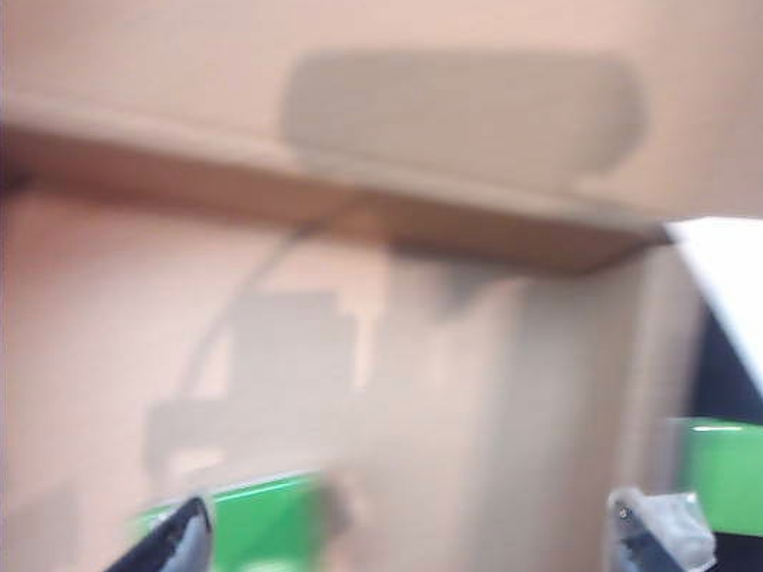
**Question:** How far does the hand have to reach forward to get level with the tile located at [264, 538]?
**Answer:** 0.05 m.

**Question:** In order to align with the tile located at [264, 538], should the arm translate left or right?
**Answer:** Left.

